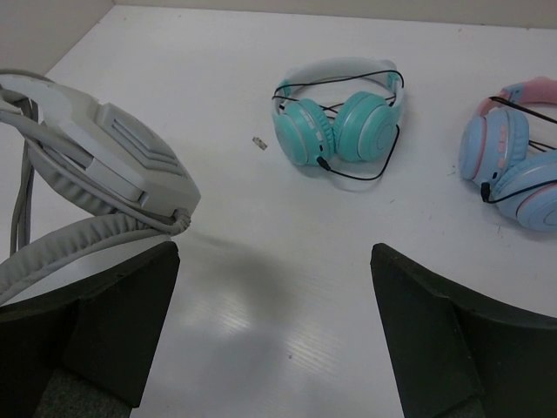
> How far away along the pointing direction is the small teal headset at (362, 132) from the gripper fingertips in centimetres? A rough figure will do. Answer in JSON.
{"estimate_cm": 23}
> Find the left/right offset of the small teal headset at (362, 132) relative to the tips of the gripper. Give it in centimetres. A rough figure will do. Answer in JSON. Positive means right.
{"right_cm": 9}
> Determine whether the headphones at (517, 183) is within 10 centimetres of the end-effector fingertips. Answer in JSON.
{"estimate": false}
